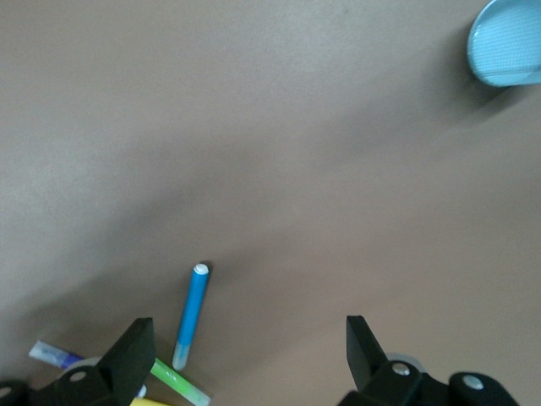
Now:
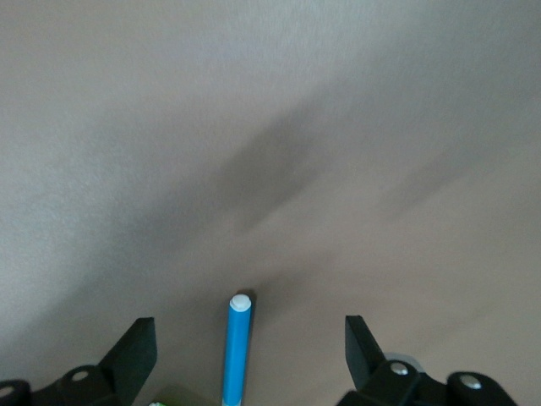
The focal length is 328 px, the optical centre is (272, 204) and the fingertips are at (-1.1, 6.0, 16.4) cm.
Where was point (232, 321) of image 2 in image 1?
[193, 282]
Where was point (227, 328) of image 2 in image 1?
[189, 287]
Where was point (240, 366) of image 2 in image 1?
[194, 315]
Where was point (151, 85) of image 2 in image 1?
[170, 121]
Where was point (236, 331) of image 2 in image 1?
[195, 288]
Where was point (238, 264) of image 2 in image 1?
[204, 242]
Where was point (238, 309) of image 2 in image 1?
[200, 273]
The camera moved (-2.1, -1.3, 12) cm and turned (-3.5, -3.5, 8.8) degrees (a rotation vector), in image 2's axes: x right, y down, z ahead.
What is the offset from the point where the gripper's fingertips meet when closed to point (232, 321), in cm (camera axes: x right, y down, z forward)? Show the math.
Same point in image 1: (193, 282)
Lens distortion: small
Corrected for the turn = (193, 282) rotated by (3.5, 3.5, -8.8) degrees = (226, 270)
Shift in y = 270 - 321 = -51 px
Pixels from centre = 270 - 204 = 66 px
Depth = (focal length * move down - pixels from centre * move ahead) / shift = (328 * (-1.3) - 66 * 12) / (-51) = (-426.4 - 792) / (-51) = -1218.4 / (-51) = 23.9 cm
Right of the camera = (x - centre x) * depth / focal length = (232 - 272) * 23.9 / 328 = -2.9 cm
Down from the camera = (y - centre y) * depth / focal length = (321 - 204) * 23.9 / 328 = 8.5 cm
From the fingertips = (right, down, depth) - fingertips = (-2.9, 8.5, 23.9) - (-1.1, 6.0, 16.4) = (-1.8, 2.5, 7.5) cm
Between the fingers? no
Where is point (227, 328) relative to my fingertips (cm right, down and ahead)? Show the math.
Same point in image 1: (189, 287)
Lens distortion: small
Corrected for the turn = (189, 287) rotated by (3.5, 3.5, -8.8) degrees = (223, 275)
Shift in y = 275 - 328 = -53 px
Pixels from centre = 275 - 204 = 71 px
Depth = (focal length * move down - pixels from centre * move ahead) / shift = (328 * (-1.3) - 71 * 12) / (-53) = (-426.4 - 852) / (-53) = -1278.4 / (-53) = 24.1 cm
Right of the camera = (x - centre x) * depth / focal length = (227 - 272) * 24.1 / 328 = -3.3 cm
Down from the camera = (y - centre y) * depth / focal length = (328 - 204) * 24.1 / 328 = 9.1 cm
From the fingertips = (right, down, depth) - fingertips = (-3.3, 9.1, 24.1) - (-1.1, 6.0, 16.4) = (-2.2, 3.1, 7.7) cm
Between the fingers? no
